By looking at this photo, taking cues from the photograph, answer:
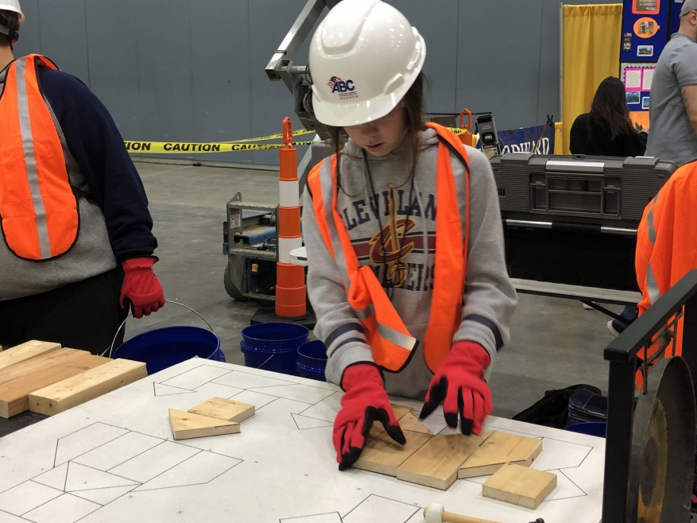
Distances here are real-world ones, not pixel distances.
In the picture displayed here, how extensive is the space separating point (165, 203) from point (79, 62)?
5471 millimetres

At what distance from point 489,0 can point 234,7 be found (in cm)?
417

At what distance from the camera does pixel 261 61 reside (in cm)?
1135

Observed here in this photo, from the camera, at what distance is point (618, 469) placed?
94cm

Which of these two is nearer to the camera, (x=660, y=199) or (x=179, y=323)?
(x=660, y=199)

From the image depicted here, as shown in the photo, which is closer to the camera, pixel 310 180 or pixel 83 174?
pixel 310 180

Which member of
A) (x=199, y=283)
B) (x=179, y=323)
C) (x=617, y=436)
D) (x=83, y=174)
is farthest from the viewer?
(x=199, y=283)

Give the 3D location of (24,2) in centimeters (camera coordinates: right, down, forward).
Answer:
(-604, -482, 1341)

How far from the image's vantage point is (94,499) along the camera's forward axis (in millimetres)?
1284

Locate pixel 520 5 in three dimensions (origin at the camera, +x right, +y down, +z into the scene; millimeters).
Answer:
(2180, -3245, 9170)

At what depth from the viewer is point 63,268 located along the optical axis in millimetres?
2262

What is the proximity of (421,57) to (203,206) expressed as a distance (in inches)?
300

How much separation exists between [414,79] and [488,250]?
0.42 meters

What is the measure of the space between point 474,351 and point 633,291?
146 centimetres

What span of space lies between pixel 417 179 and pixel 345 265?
262 mm

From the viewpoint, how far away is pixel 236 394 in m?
1.73

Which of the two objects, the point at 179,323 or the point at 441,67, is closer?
the point at 179,323

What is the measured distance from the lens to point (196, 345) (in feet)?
8.50

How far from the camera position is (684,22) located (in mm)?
3540

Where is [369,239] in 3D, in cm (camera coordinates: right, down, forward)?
(5, -5, 170)

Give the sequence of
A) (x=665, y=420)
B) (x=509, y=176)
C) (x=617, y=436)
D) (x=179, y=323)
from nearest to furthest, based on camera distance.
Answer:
(x=617, y=436), (x=665, y=420), (x=509, y=176), (x=179, y=323)

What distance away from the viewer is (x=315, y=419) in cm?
161

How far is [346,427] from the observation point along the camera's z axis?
1434 mm
